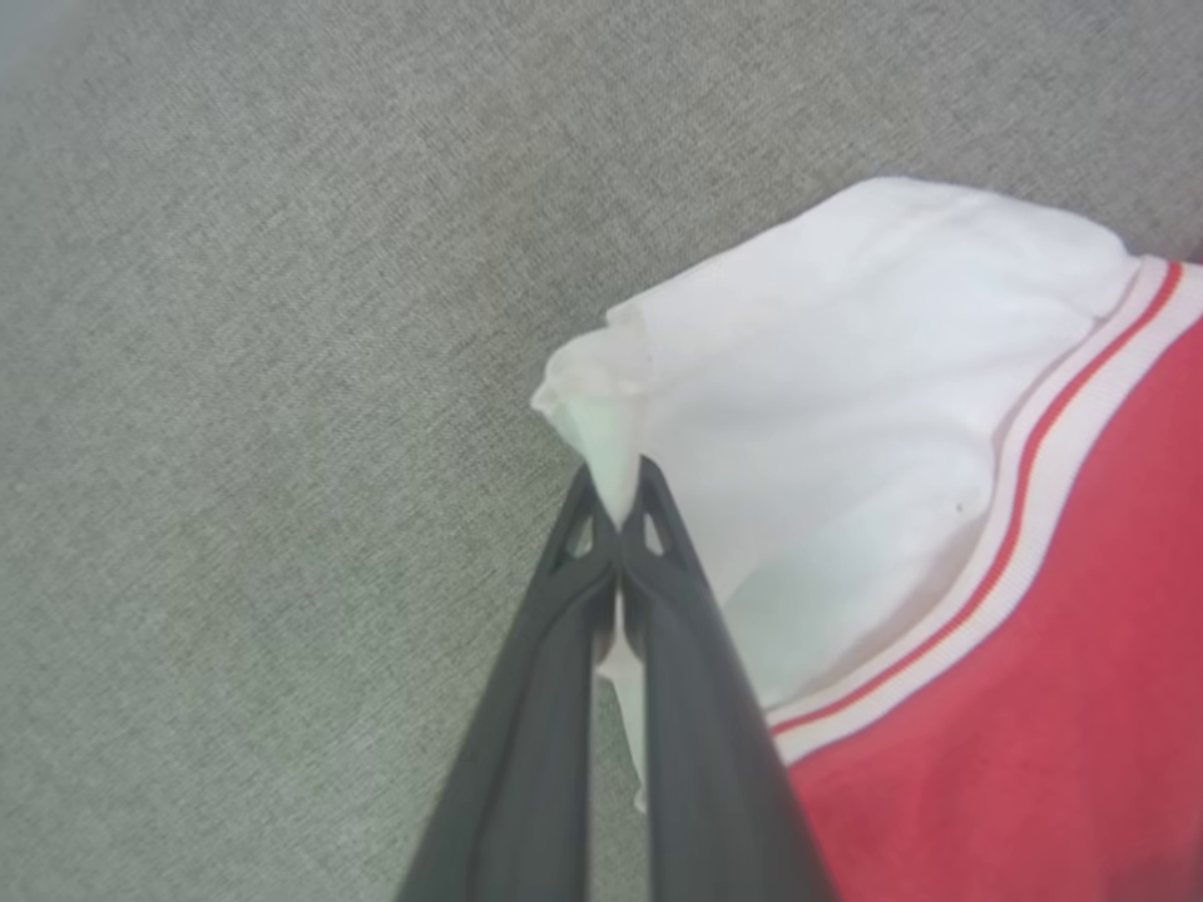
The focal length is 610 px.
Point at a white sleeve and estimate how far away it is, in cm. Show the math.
Position in the image: (847, 363)
Endpoints: (756, 236), (979, 519)
Span in the image = sqrt((979 - 756)^2 + (519 - 236)^2) = 360 px
Actual span ≈ 8.2 cm
Depth = focal length * actual span / span in the image = 610 * 8.2 / 360 = 13.9 cm
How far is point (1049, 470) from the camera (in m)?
0.138
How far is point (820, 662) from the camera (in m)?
0.136
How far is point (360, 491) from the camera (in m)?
0.144
